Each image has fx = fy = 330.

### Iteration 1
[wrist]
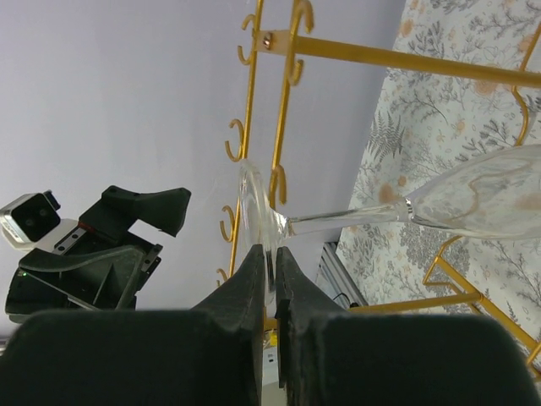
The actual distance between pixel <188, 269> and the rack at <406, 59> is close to 75.8 cm.

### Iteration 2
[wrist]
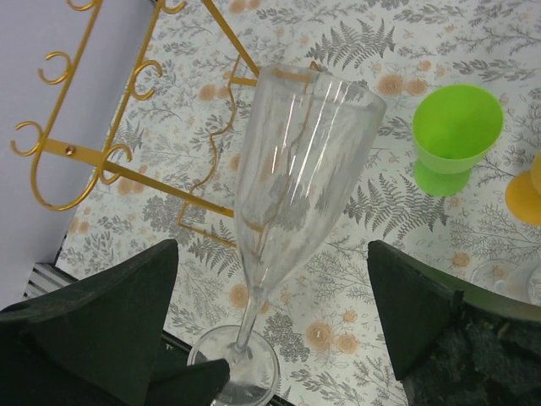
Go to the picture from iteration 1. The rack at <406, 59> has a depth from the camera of 21.9 cm.
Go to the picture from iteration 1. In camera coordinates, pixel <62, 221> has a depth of 36.4 cm.
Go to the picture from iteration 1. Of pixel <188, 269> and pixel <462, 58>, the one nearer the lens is pixel <462, 58>.
